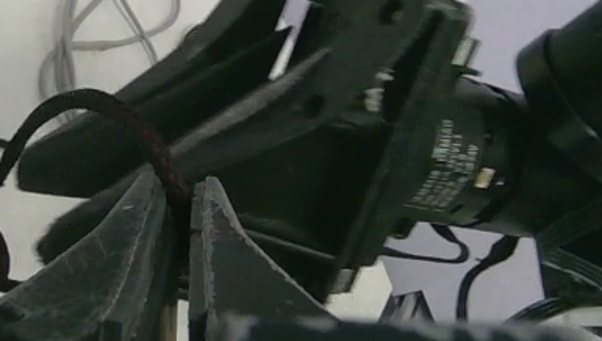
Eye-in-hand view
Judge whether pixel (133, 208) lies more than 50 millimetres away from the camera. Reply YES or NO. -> YES.
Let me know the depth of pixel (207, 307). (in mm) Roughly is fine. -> About 78 millimetres.
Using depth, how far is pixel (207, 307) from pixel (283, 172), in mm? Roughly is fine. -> About 115 millimetres.
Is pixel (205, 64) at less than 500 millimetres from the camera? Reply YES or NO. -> YES.
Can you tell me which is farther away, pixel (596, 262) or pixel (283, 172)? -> Pixel (596, 262).
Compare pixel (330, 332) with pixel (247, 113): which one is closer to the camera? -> Pixel (330, 332).
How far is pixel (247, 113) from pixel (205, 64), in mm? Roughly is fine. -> About 46 millimetres.
